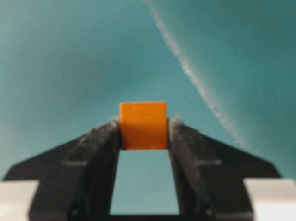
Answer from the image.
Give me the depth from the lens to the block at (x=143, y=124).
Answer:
~15.2 cm
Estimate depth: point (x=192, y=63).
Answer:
~32.9 cm
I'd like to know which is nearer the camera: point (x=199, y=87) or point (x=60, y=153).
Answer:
point (x=60, y=153)
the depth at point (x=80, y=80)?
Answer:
~32.7 cm
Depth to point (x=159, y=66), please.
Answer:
~33.3 cm
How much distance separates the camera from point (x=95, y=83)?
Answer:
~32.7 cm
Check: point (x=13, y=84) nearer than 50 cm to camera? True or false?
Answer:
true
